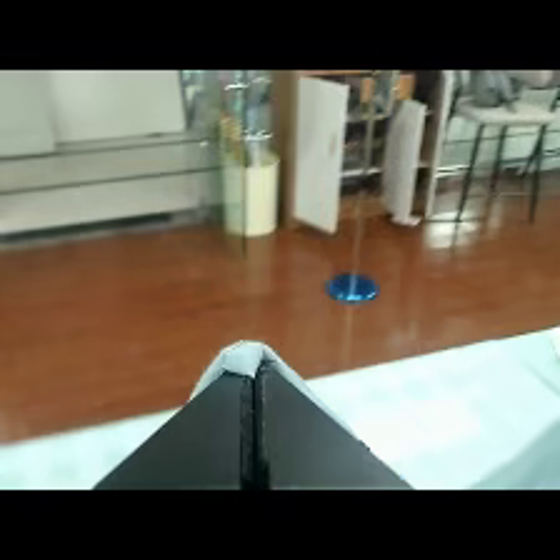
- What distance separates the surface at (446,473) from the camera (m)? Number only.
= 0.912
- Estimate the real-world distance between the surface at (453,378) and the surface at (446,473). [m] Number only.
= 0.234
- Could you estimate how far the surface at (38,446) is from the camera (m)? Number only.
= 0.936
